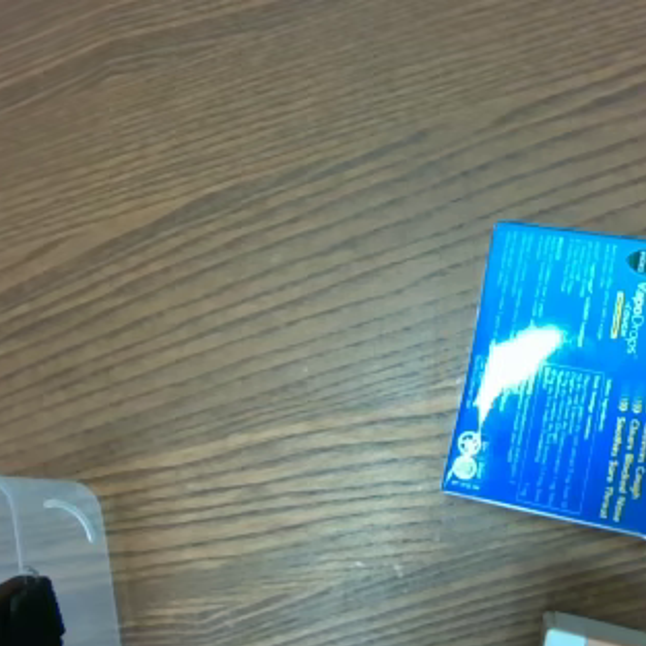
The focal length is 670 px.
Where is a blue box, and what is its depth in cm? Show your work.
Position in the image: (560, 455)
Edge pixels: (551, 515), (595, 234)
Size in the image = sqrt((595 - 551)^2 + (515 - 234)^2) = 284 px
Actual size: about 11.3 cm
Depth = focal length * actual size / size in the image = 670 * 11.3 / 284 = 26.7 cm
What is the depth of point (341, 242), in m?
0.315
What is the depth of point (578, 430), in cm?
25.7
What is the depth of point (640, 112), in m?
0.302
